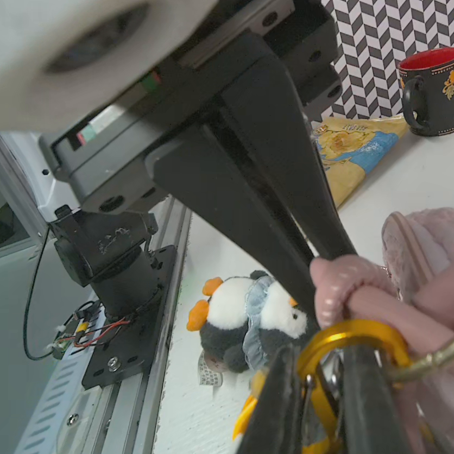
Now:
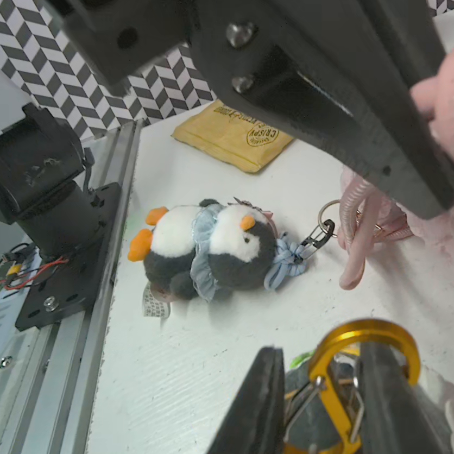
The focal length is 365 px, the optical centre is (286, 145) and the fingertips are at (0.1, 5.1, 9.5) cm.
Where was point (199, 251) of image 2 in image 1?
[251, 325]
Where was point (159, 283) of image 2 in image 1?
[213, 353]
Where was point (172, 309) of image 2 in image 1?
[224, 379]
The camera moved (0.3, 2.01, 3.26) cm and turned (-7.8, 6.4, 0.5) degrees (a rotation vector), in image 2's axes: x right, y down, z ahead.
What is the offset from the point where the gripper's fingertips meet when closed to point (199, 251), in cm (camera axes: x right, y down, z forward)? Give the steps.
Same point in image 1: (251, 325)
Lens distortion: small, but non-square pixels can throw off triangulation
Depth by eye ≈ 27.0 cm
Right of the camera ≈ -6.5 cm
Down from the camera ≈ 7.4 cm
Offset = (right, down, depth) − fingertips = (-6.5, 7.4, 27.0) − (0.1, 5.1, 9.5) = (-6.6, 2.3, 17.5) cm
Is that point where the fingertips would close? no
